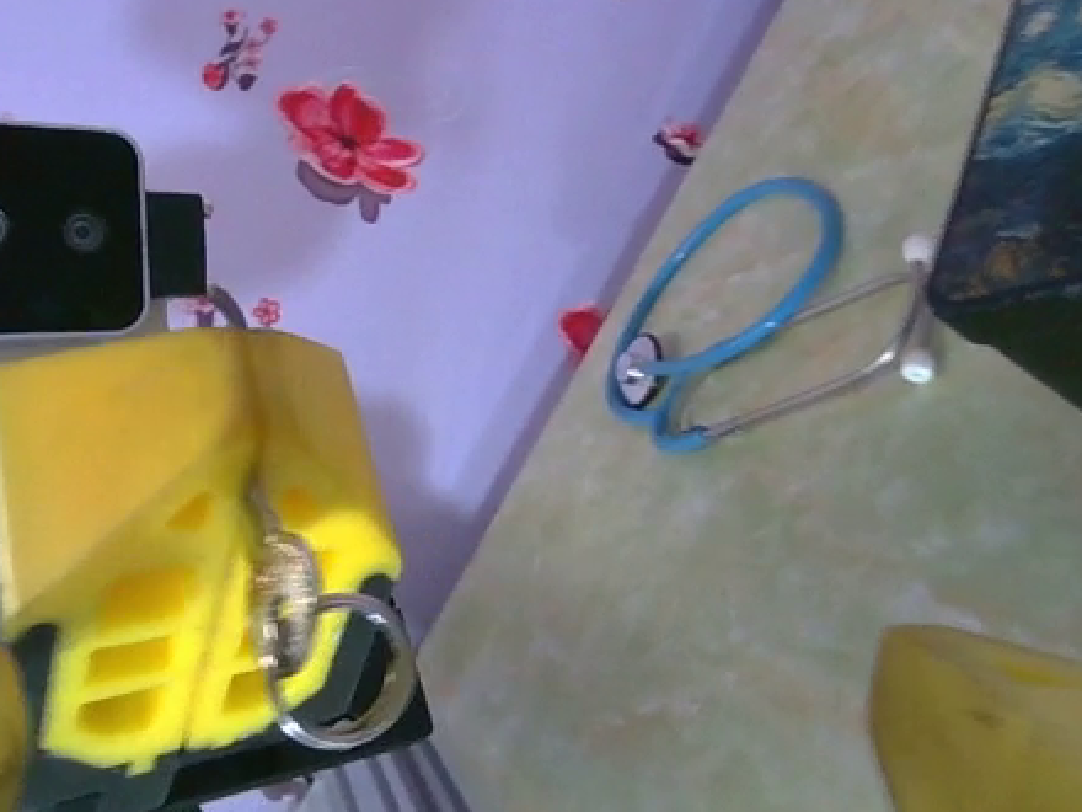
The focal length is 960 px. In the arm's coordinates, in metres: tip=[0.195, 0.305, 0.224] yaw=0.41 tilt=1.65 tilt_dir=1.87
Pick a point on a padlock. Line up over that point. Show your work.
Padlock: pixel (288, 584)
Going straight down, the gripper lands: below the picture
Error right in the picture ≈ -0.005 m
Error up in the picture ≈ 0.009 m
Picture right, in the arm's axes = (cos(yaw), sin(yaw)) = (cos(0.41), sin(0.41)) = (0.917, 0.399)
Picture up, in the arm's axes = (-sin(yaw), cos(yaw)) = (-0.399, 0.917)
Move = error right × picture right + error up × picture up = -0.005 × (0.917, 0.399) + 0.009 × (-0.399, 0.917) = (-0.008, 0.006) m
Goal = tip + move = (0.195, 0.305) + (-0.008, 0.006) = (0.187, 0.311) m
Length of the move = √((-0.008)² + 0.006²) = 0.010 m
Lined up before the move (within 0.02 m)? 0.010 < 0.02, so yes
